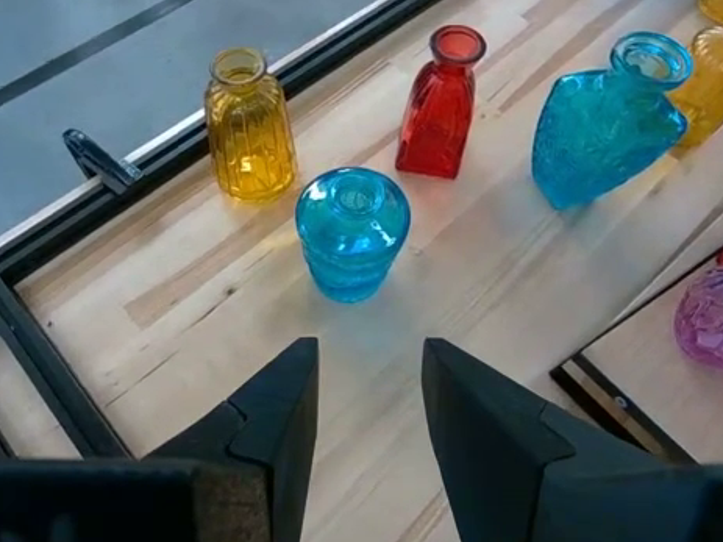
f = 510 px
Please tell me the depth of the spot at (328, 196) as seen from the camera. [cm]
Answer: 29.7 centimeters
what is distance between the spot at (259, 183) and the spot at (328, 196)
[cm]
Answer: 10.1 centimeters
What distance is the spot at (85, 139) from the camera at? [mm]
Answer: 372 millimeters
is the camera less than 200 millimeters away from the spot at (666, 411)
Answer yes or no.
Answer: no
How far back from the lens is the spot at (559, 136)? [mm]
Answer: 361 millimeters
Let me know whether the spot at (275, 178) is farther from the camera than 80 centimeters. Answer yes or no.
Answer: no
